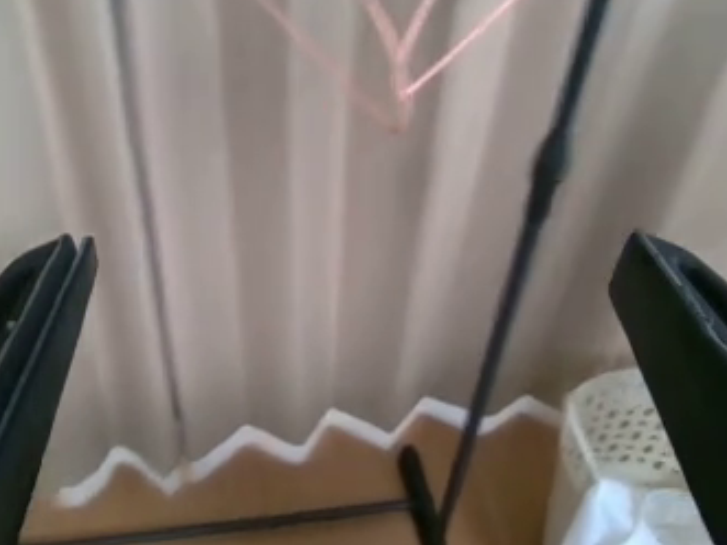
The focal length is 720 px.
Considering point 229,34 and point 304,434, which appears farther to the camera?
point 304,434

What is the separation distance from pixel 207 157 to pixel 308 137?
0.138 metres

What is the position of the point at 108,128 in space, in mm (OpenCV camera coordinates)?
(-311, -176, 857)

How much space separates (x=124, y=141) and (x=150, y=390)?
47.2 centimetres

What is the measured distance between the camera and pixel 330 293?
3.921ft

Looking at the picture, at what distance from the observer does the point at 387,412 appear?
138.6 cm

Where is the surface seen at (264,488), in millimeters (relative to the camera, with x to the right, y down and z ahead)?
(-188, 410, 1337)

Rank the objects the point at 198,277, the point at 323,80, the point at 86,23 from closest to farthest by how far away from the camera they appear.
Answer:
the point at 86,23, the point at 323,80, the point at 198,277

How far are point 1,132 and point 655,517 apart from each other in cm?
98.4

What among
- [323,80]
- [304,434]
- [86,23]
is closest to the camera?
[86,23]

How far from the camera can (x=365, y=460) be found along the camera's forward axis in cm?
140.9

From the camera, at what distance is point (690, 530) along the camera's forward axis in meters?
0.985

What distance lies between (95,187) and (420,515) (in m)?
0.812

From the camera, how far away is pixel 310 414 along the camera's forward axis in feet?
4.425

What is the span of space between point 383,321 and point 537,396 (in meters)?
0.453

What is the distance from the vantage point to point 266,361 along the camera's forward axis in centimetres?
123.6

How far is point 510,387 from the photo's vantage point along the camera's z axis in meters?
1.463

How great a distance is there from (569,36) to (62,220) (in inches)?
28.41

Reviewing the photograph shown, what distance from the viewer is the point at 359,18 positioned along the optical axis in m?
0.888

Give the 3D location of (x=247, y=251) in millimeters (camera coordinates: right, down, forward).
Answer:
(-177, -32, 1080)

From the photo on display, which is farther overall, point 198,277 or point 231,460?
point 231,460

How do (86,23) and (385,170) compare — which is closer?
(86,23)

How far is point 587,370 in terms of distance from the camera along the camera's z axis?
1.447 metres
